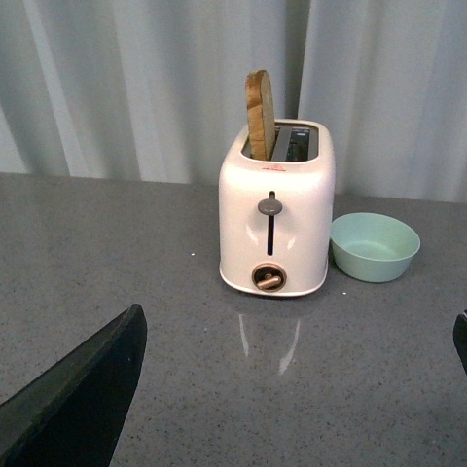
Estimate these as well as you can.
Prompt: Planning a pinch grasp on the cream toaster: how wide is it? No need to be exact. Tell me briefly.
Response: The cream toaster: about 12 cm.

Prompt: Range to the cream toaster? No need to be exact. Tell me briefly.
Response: Close to 37 cm.

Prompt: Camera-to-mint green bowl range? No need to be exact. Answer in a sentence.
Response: It's 57 cm away.

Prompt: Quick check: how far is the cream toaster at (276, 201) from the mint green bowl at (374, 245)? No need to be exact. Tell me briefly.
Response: Straight line: 25 cm.

